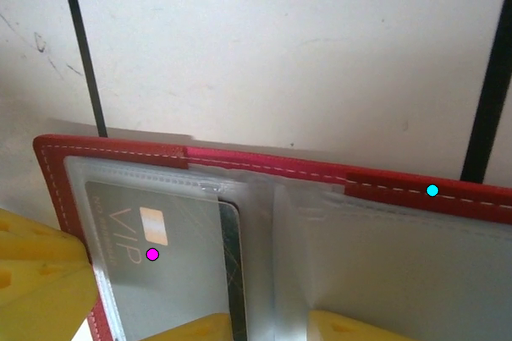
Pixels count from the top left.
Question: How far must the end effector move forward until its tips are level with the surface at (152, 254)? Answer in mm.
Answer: 16 millimetres.

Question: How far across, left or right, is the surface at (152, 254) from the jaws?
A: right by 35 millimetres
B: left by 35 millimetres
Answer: B: left by 35 millimetres

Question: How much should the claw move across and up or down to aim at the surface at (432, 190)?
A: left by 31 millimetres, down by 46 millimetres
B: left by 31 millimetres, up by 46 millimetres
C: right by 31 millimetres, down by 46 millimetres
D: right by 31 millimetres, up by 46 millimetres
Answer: D: right by 31 millimetres, up by 46 millimetres

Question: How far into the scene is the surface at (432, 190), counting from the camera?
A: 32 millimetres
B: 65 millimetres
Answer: B: 65 millimetres

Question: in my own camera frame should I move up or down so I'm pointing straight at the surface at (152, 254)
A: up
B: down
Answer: A: up

